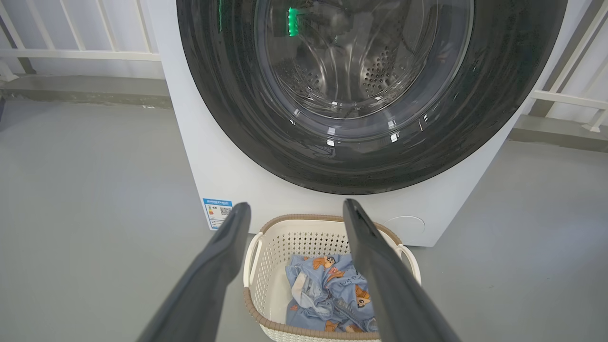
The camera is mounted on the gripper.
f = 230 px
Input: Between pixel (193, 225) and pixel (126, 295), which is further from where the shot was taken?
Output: pixel (193, 225)
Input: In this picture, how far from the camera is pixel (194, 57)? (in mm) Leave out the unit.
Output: 318
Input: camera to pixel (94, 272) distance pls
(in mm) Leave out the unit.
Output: 491
